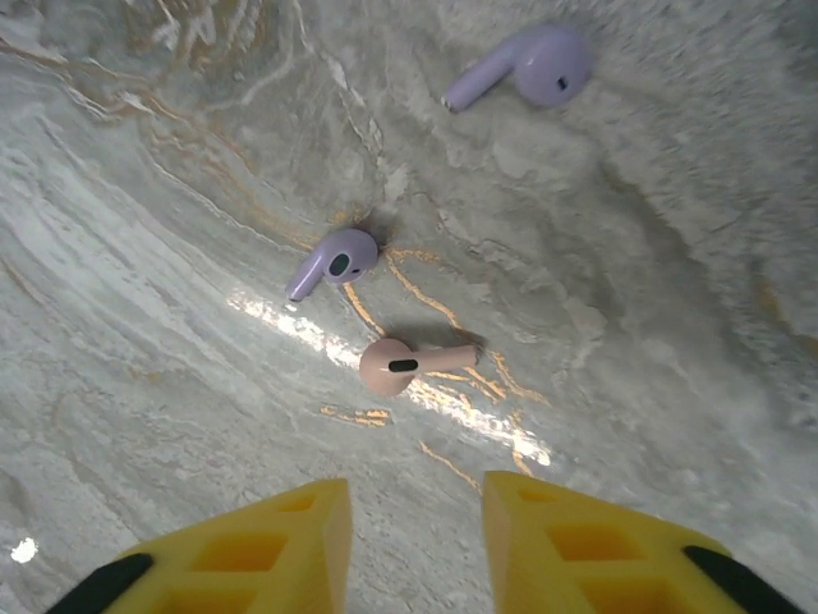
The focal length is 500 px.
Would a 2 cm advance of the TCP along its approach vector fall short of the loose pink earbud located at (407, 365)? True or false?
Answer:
True.
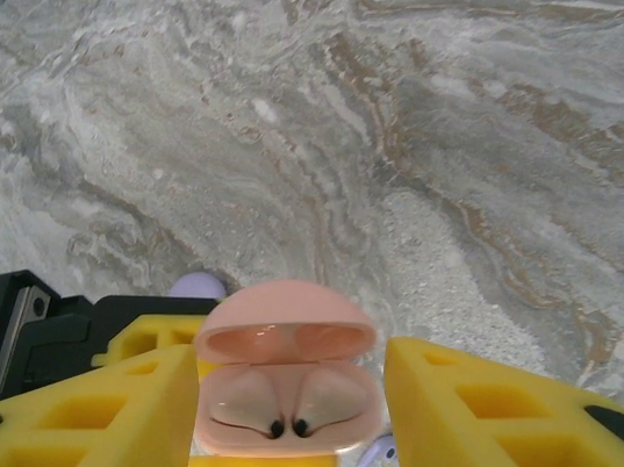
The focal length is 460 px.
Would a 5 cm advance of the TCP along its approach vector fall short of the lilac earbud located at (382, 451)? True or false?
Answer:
True.
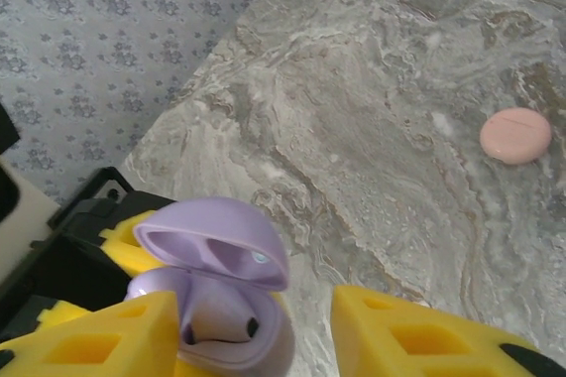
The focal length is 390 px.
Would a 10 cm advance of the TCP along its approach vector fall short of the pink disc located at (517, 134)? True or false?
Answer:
True.
